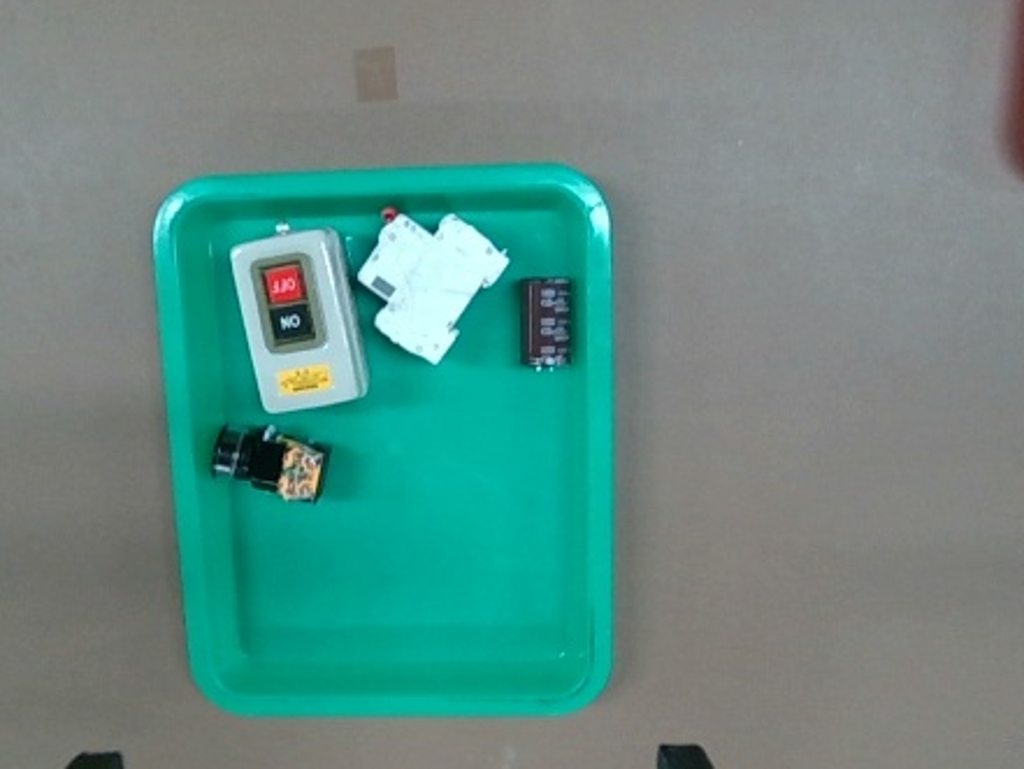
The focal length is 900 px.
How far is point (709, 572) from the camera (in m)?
0.563
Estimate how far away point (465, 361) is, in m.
0.546
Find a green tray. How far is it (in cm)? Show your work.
Position in the image: (442, 588)
Endpoints: (383, 170), (383, 714)
Apparent size = 714 - 170 = 544 px
Physical size ≈ 32.9 cm
Distance = focal length × physical size / apparent size = 900 × 32.9 / 544 = 54.4 cm
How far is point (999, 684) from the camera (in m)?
0.566
